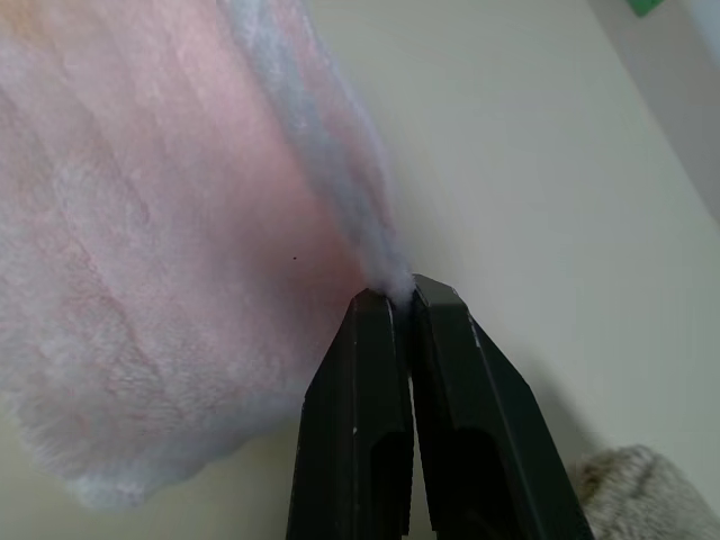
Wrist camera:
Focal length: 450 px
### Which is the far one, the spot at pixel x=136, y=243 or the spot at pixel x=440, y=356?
the spot at pixel x=136, y=243

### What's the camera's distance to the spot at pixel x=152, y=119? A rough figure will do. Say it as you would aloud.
eleven centimetres

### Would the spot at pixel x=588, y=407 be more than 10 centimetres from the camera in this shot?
yes

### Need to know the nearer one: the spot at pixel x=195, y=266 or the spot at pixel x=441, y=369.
the spot at pixel x=441, y=369

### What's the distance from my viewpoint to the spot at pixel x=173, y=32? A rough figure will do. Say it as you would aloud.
twelve centimetres

